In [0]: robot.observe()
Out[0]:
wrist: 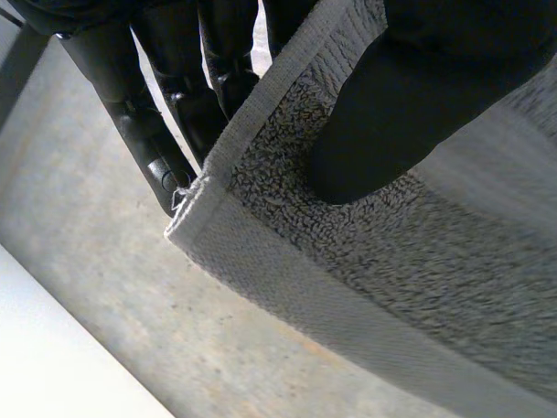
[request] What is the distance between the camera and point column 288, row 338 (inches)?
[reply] Approx. 21.4 in.
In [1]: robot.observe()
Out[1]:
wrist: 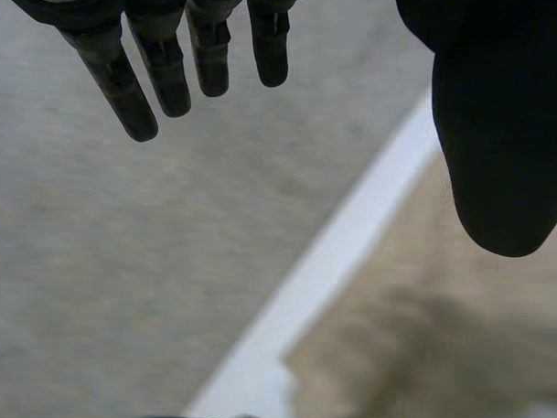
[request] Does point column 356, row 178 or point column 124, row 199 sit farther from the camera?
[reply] Point column 356, row 178.
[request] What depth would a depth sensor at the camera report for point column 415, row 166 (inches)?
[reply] Approx. 21.9 in.
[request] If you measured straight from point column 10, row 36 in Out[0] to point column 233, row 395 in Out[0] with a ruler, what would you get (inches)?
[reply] Approx. 48.4 in.
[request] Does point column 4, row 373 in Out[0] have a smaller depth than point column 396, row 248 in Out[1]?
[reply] No.
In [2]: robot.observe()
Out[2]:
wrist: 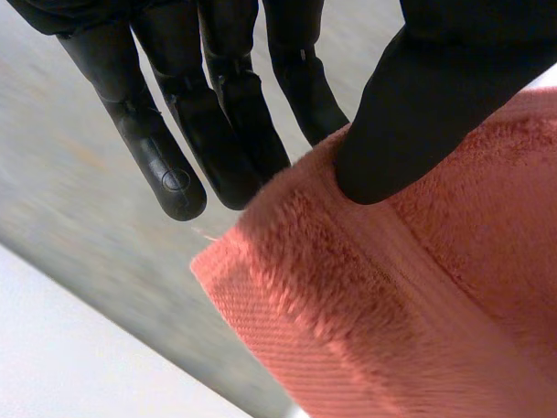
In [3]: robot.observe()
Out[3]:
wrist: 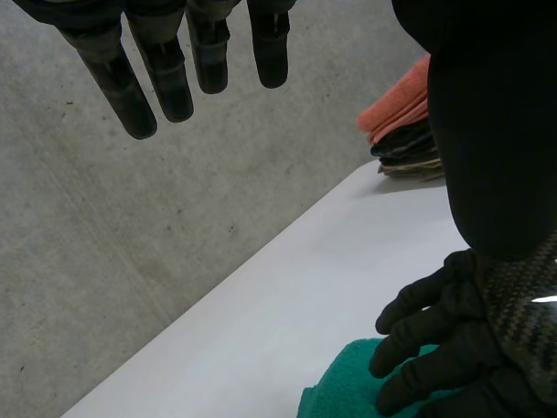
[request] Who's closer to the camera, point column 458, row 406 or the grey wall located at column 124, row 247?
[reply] Point column 458, row 406.
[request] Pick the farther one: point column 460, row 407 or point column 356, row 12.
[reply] Point column 356, row 12.
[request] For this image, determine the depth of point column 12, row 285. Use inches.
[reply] Approx. 21.6 in.
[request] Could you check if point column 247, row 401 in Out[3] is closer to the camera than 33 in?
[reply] Yes.
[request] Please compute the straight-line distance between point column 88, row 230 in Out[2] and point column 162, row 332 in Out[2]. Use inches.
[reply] Approx. 9.1 in.
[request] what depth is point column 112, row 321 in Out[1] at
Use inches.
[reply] Approx. 23.0 in.
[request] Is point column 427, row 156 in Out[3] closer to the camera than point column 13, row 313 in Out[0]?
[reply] Yes.
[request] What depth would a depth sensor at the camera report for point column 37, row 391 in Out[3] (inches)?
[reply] Approx. 21.8 in.
